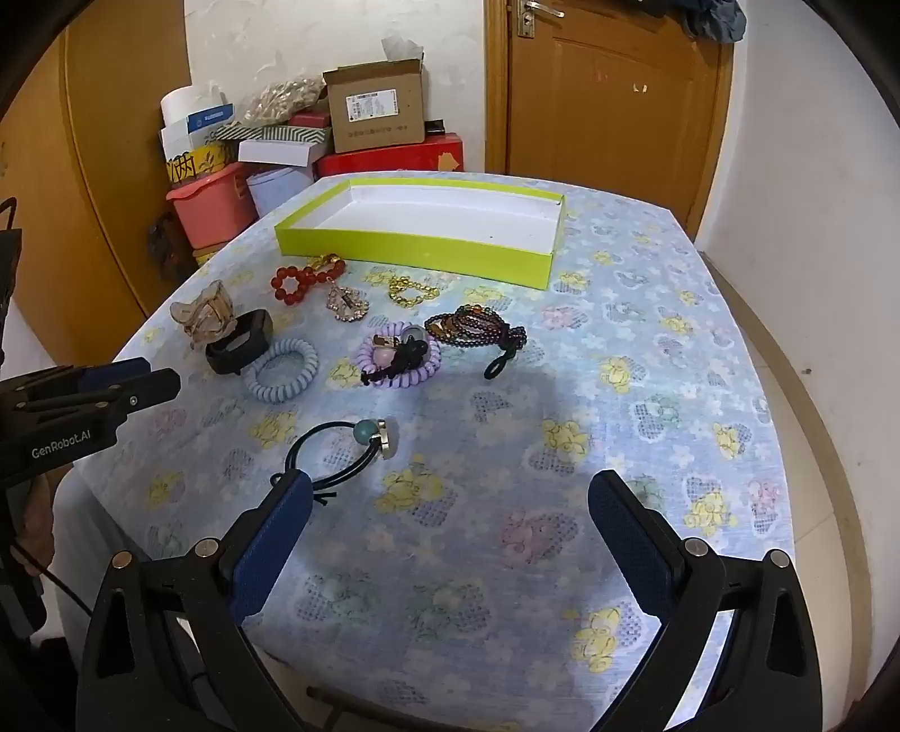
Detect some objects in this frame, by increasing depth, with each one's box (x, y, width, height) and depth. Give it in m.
1. black cord bracelet: [270, 419, 119, 87]; 0.172 m
2. light blue coil bracelet: [244, 338, 74, 66]; 0.195 m
3. black cord bracelet: [361, 336, 68, 50]; 0.196 m
4. black wristband: [205, 309, 68, 66]; 0.203 m
5. beige hair claw clip: [170, 280, 67, 69]; 0.204 m
6. purple coil hair tie: [353, 322, 89, 67]; 0.210 m
7. brown beaded bracelet: [425, 305, 102, 75]; 0.224 m
8. red beaded bracelet: [271, 254, 75, 51]; 0.270 m
9. gold bracelet: [388, 276, 52, 33]; 0.272 m
10. green white box lid: [274, 177, 291, 112]; 0.328 m
11. red box: [286, 109, 45, 19]; 0.642 m
12. brown cardboard box: [324, 59, 101, 94]; 0.670 m
13. pink plastic bin: [166, 162, 92, 87]; 0.694 m
14. red box: [315, 133, 149, 44]; 0.788 m

